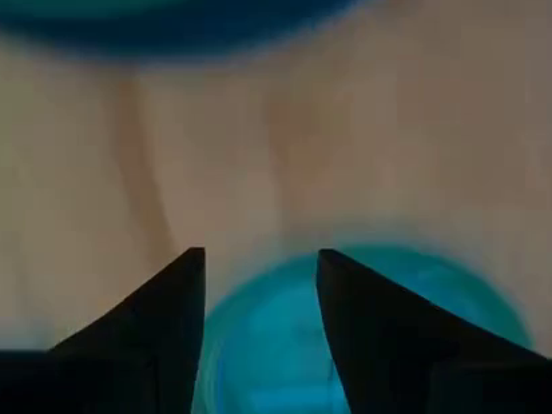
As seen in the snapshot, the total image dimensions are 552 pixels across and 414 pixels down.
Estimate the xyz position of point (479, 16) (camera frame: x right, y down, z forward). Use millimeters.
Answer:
(76, -72, 171)

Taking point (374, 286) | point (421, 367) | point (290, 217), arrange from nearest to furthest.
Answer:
point (421, 367), point (374, 286), point (290, 217)

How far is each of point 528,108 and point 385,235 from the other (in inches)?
3.00

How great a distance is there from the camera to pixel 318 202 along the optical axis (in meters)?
0.187

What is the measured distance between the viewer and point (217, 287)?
19.4cm

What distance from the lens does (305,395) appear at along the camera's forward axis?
0.704 feet

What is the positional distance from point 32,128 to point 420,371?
16.4 cm

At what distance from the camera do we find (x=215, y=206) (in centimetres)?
18.2

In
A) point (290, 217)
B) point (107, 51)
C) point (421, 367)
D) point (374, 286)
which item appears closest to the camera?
point (421, 367)

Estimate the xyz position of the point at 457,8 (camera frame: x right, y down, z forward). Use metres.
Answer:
(0.068, -0.075, 0.169)

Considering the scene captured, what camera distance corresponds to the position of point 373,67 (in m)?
0.172

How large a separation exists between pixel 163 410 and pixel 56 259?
14.3 cm

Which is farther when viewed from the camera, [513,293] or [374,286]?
[513,293]

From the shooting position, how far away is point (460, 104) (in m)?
0.181

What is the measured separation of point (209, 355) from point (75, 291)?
6.8 cm

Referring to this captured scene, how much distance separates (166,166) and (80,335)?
0.394ft

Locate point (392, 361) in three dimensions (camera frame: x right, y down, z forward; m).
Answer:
(0.018, 0.025, 0.072)

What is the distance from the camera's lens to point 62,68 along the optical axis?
0.518ft

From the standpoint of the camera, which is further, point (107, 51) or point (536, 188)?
point (536, 188)

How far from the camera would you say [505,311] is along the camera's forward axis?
0.214m

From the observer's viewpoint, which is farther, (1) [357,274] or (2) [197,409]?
(2) [197,409]

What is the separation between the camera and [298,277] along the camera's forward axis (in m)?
0.196
